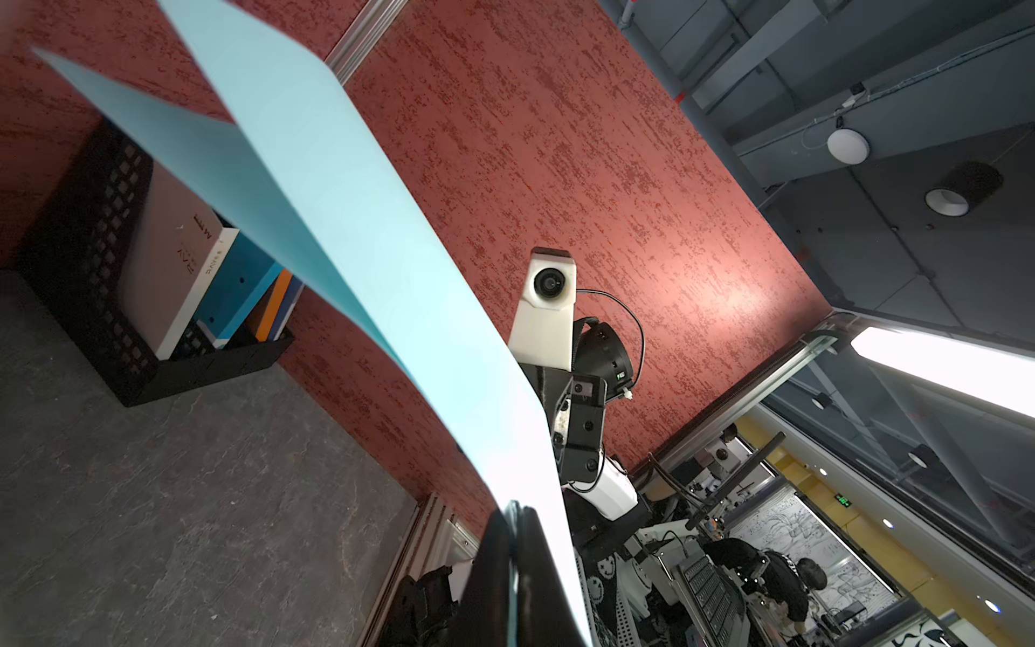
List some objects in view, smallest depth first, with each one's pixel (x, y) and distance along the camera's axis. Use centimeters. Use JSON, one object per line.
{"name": "white book", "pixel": [179, 244], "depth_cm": 46.3}
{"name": "blue book", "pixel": [246, 272], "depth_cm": 55.6}
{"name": "black plastic basket", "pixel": [190, 367], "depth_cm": 55.7}
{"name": "blue book", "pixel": [292, 293], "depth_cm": 63.3}
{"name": "orange book", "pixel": [260, 321], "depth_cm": 64.8}
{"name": "white ceiling lamp", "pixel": [849, 146], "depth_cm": 224.3}

